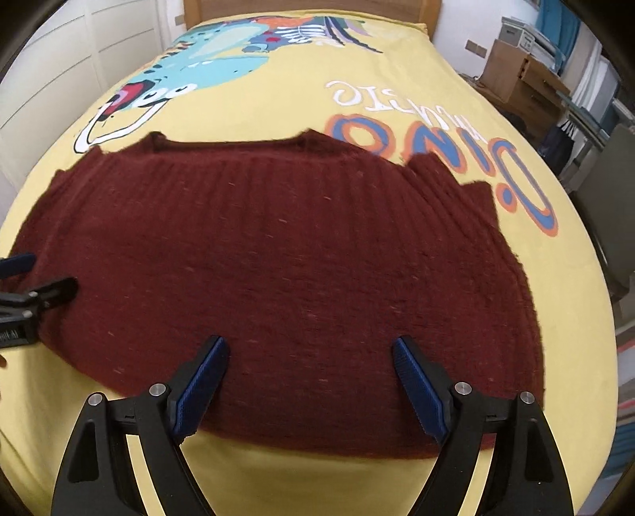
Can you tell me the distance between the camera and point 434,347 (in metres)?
0.124

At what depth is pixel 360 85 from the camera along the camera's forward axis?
32.8 centimetres

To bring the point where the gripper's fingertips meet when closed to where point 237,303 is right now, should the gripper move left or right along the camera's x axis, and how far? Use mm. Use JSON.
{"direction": "left", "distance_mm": 45}

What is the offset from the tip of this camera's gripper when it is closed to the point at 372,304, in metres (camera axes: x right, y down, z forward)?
(0.033, -0.018, 0.008)

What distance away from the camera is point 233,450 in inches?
3.90

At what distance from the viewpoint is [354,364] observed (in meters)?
0.120

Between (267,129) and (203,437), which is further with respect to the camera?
(267,129)

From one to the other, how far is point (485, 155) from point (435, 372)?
1.092 feet

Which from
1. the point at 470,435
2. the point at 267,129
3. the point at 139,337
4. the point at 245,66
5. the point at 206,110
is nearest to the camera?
the point at 470,435

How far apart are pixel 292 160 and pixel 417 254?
12.3 cm

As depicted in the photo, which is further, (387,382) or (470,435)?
(387,382)

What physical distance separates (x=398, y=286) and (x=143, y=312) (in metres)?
0.163

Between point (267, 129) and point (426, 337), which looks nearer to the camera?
point (426, 337)

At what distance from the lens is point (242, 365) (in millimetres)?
117

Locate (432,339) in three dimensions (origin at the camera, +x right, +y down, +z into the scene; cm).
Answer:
(6.9, 3.9, 12.7)

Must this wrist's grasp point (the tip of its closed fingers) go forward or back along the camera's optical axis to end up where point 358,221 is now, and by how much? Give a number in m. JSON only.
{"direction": "forward", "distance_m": 0.031}

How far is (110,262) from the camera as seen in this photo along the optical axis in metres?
0.144

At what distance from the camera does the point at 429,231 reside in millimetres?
156

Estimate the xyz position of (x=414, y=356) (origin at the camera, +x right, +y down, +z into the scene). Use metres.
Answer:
(0.045, 0.037, 0.097)

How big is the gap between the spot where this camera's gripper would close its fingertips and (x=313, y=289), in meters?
0.028

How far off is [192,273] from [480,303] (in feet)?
0.624

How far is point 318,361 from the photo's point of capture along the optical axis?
12.1cm

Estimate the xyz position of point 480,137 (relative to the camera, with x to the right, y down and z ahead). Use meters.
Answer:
(0.281, -0.224, 0.293)

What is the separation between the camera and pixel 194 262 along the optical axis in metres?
0.146

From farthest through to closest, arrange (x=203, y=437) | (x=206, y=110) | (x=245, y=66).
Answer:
1. (x=245, y=66)
2. (x=206, y=110)
3. (x=203, y=437)

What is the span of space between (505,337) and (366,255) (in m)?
0.116
